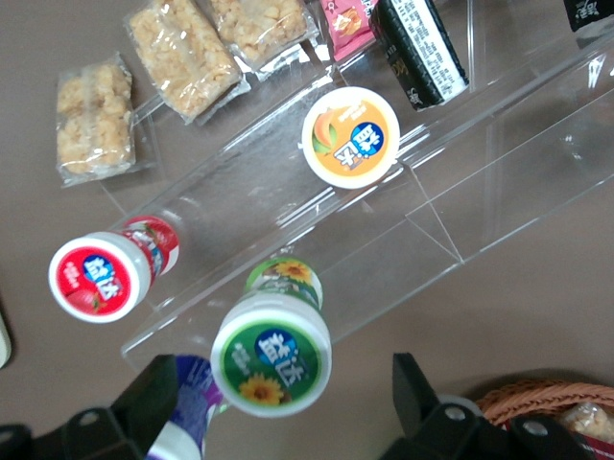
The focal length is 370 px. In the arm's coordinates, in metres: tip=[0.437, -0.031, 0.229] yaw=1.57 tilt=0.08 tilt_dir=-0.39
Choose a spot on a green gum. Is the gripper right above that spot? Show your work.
Green gum: at (271, 355)
Where the gripper would land: (289, 346)
Offset right in the image ≈ -0.008 m
Offset up in the image ≈ -0.004 m
Image right, in the arm's axes = (cos(yaw), sin(yaw)) = (cos(1.57), sin(1.57)) = (0.001, 1.000)
Image up, in the arm's axes = (-sin(yaw), cos(yaw)) = (-1.000, 0.001)
Move = offset right × image right + offset up × image up = -0.008 × (0.001, 1.000) + (-0.004) × (-1.000, 0.001) = (0.004, -0.008) m
Goal = tip + move = (0.437, -0.031) + (0.004, -0.008) = (0.441, -0.039) m
Distance to move = √(0.004² + (-0.008)²) = 0.009 m
Lined up (within 0.02 m)? 0.009 < 0.02, so yes
